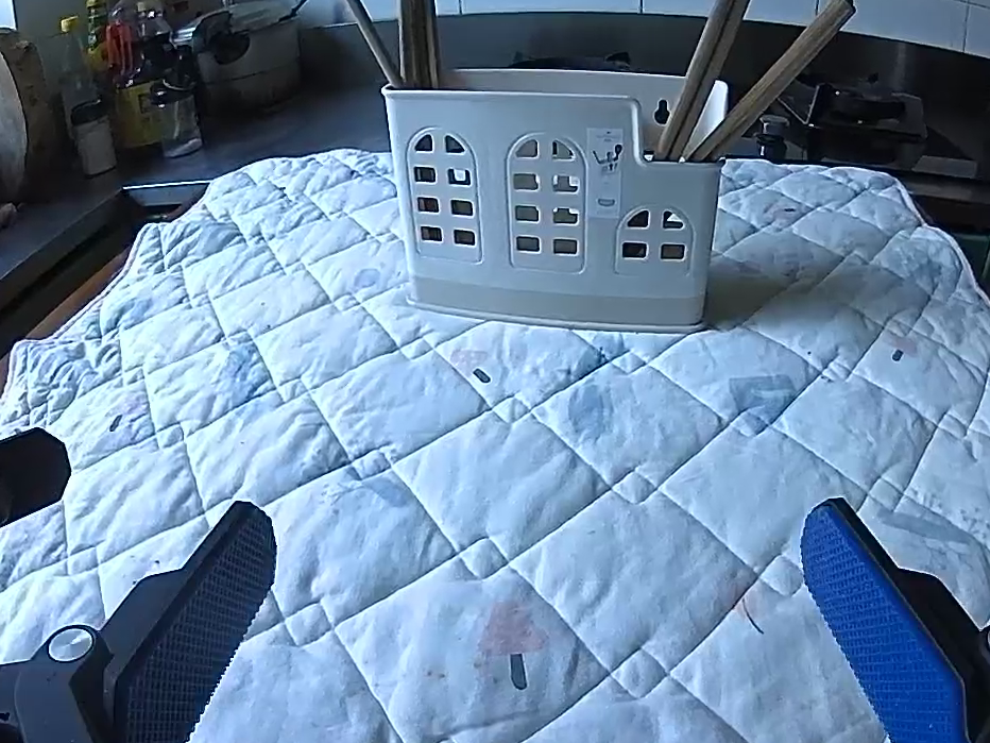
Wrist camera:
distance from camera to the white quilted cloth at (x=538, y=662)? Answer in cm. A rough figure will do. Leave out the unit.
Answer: 21
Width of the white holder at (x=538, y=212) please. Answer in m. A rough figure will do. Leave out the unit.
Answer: 0.19
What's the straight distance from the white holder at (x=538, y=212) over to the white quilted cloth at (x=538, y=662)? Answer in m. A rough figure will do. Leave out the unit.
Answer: 0.24
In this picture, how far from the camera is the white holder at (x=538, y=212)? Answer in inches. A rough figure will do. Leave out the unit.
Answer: 15
